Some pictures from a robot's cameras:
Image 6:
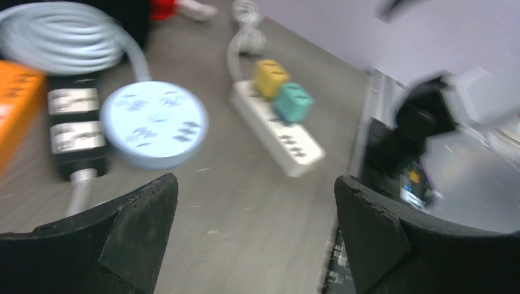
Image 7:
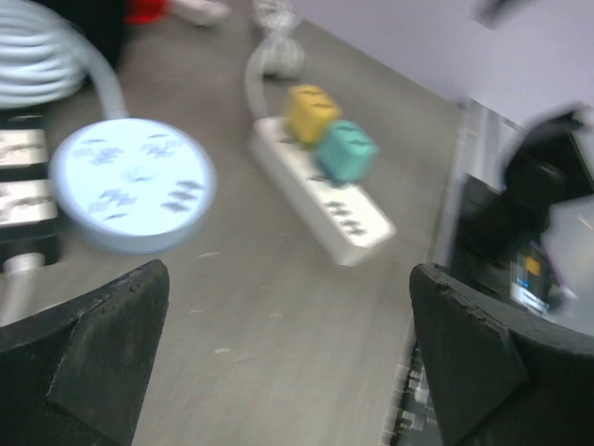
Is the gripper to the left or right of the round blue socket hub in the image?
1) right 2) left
1
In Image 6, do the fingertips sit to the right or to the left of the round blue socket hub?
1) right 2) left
1
